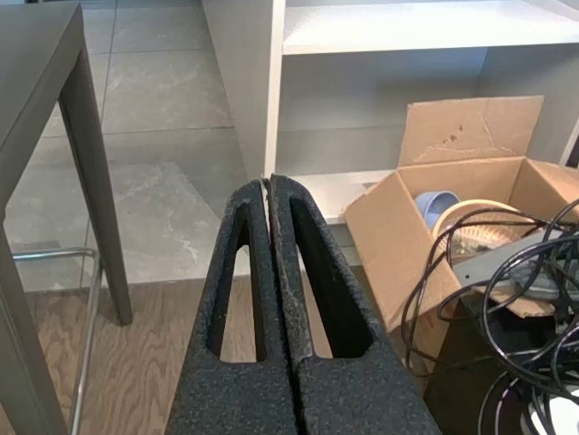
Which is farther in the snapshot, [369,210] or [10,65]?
[369,210]

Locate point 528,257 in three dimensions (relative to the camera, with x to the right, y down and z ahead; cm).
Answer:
(27.9, 4.7, 68.5)

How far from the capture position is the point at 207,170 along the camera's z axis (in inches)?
52.83

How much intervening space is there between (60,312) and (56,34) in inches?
23.15

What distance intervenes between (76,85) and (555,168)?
830 mm

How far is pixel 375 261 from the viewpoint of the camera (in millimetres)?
906

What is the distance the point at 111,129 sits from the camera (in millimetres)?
1472

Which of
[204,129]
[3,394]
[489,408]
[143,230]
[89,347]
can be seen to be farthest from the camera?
[204,129]

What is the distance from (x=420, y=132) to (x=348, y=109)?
36.4cm

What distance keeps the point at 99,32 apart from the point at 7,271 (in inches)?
73.75

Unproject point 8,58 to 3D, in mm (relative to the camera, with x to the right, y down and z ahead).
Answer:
(-256, -145, 475)

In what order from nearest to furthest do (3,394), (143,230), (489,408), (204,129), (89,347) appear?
(3,394), (489,408), (89,347), (143,230), (204,129)

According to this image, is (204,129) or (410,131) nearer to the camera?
(410,131)

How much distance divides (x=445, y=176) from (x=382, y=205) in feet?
0.477

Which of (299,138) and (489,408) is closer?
(489,408)

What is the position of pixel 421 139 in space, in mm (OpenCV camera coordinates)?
(222, -134, 973)

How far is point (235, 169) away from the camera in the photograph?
135.0 cm

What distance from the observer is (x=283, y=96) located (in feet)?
4.065

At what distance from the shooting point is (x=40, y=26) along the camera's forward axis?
54.6 cm

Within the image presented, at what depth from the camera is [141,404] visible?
2.743ft

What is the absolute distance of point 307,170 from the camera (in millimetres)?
1174

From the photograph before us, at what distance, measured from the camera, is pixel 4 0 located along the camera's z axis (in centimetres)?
215.9

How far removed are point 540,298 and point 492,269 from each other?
0.152 metres
